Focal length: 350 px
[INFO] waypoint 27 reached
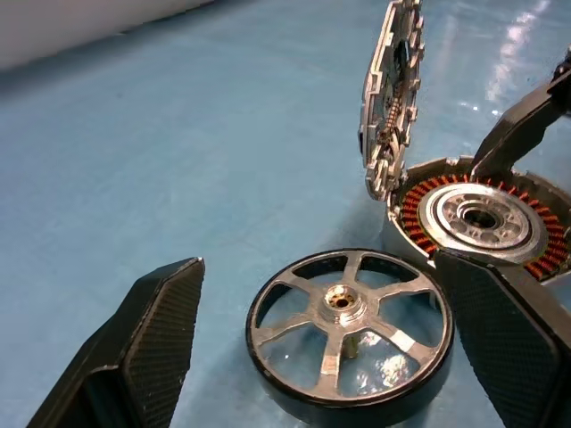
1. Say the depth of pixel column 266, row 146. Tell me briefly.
The camera is 28.6cm from pixel column 266, row 146.
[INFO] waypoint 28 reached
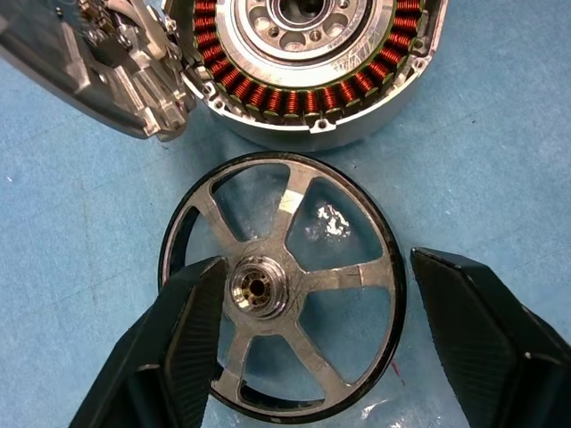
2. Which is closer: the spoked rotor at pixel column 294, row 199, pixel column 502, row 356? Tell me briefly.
Should be pixel column 502, row 356.
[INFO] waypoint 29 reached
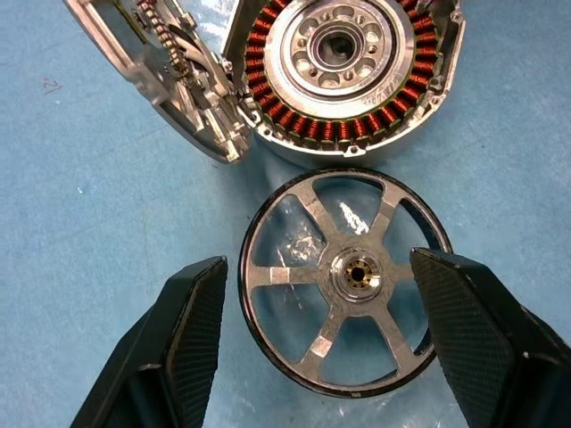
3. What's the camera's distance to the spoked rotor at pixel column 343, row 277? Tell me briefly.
It's roughly 12.5cm from the lens.
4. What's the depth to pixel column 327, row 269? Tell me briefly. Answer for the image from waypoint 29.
Depth: 12.6cm.
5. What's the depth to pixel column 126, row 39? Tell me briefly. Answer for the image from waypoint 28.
Roughly 9.0cm.
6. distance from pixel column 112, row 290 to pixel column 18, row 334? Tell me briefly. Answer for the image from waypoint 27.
Around 4.7cm, point to point.
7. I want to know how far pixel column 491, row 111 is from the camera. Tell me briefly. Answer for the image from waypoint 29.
Roughly 15.8cm.
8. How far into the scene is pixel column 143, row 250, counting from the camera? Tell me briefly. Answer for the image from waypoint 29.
Depth: 16.8cm.
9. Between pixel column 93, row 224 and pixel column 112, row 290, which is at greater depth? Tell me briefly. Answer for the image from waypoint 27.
Probably pixel column 93, row 224.
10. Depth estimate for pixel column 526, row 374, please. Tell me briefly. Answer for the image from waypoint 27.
That's 6.6cm.
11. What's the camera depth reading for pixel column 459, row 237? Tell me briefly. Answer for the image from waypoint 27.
The camera is 17.0cm from pixel column 459, row 237.
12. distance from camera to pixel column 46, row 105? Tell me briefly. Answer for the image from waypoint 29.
The camera is 19.0cm from pixel column 46, row 105.
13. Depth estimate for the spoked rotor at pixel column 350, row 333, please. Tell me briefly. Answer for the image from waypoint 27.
13.3cm.
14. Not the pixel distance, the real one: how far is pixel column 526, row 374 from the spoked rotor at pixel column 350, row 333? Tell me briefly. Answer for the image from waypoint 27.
Estimated: 7.2cm.
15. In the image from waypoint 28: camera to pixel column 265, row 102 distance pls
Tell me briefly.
The camera is 11.4cm from pixel column 265, row 102.
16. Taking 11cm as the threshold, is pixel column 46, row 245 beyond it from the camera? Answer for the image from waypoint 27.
yes
